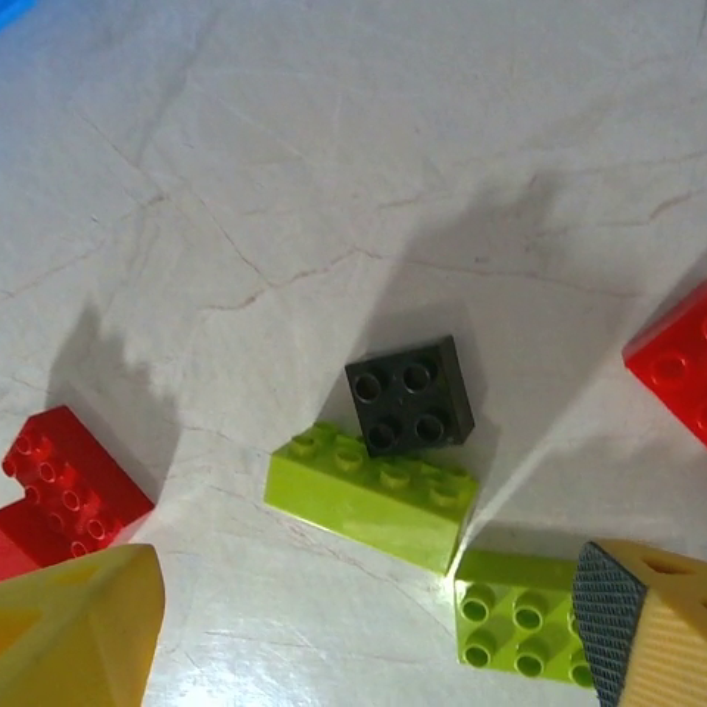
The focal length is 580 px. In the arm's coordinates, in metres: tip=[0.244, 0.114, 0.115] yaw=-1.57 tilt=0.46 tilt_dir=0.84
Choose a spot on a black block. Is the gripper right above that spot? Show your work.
Black block: at (411, 398)
Going straight down, the gripper lands at: (473, 422)
Gap right in the image: about -0.017 m
Gap up in the image: about 0.008 m
Image right, in the arm's axes = (cos(yaw), sin(yaw)) = (cos(-1.57), sin(-1.57)) = (0.001, -1.000)
Image up, in the arm's axes = (-sin(yaw), cos(yaw)) = (1.000, 0.001)
Move = gap right * image right + gap up * image up = -0.017 * (0.001, -1.000) + 0.008 * (1.000, 0.001) = (0.008, 0.017) m
New position = tip + move = (0.244, 0.114) + (0.008, 0.017) = (0.252, 0.131) m
Distance to move = sqrt(0.008^2 + 0.017^2) = 0.019 m
Lined up (within 0.02 m)? 0.019 < 0.02, so yes
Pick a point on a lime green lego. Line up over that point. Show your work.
Lime green lego: at (404, 507)
Going straight down, the gripper lands at: (473, 422)
Gap right in the image: about -0.017 m
Gap up in the image: about -0.023 m
Image right, in the arm's axes = (cos(yaw), sin(yaw)) = (cos(-1.57), sin(-1.57)) = (0.001, -1.000)
Image up, in the arm's axes = (-sin(yaw), cos(yaw)) = (1.000, 0.001)
Move = gap right * image right + gap up * image up = -0.017 * (0.001, -1.000) + (-0.023) * (1.000, 0.001) = (-0.023, 0.017) m
New position = tip + move = (0.244, 0.114) + (-0.023, 0.017) = (0.221, 0.131) m
Distance to move = sqrt((-0.023)^2 + 0.017^2) = 0.029 m
Lined up before moving (within 0.02 m)? 0.029 >= 0.02, so no
